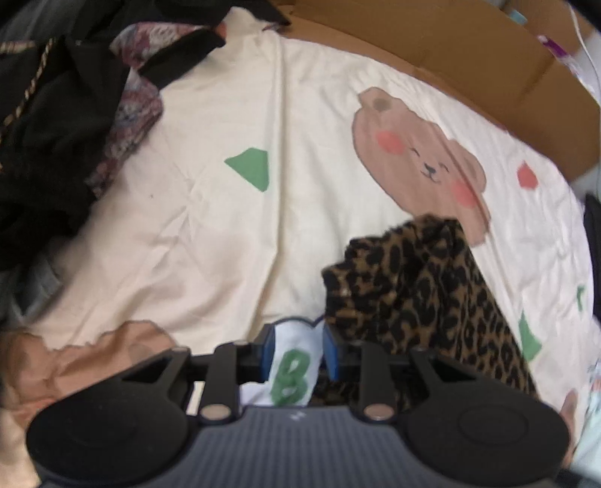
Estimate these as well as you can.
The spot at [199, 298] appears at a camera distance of 210mm.
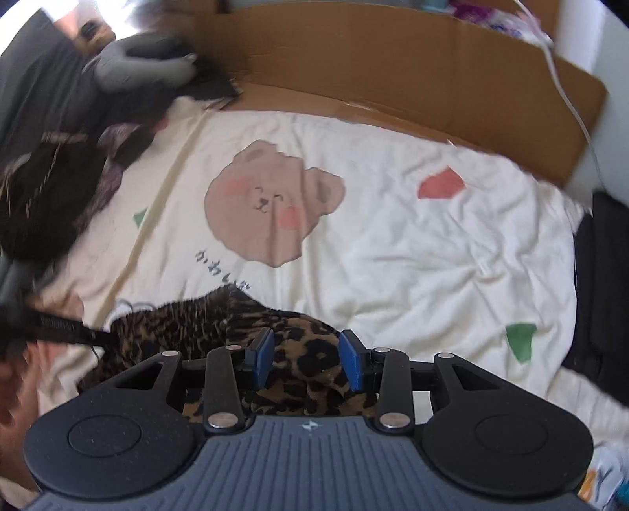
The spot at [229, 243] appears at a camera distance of 369mm.
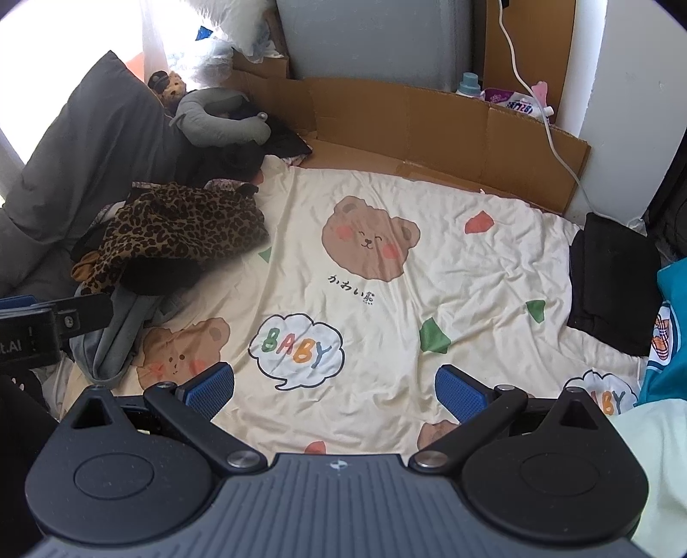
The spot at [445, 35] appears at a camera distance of 538mm.
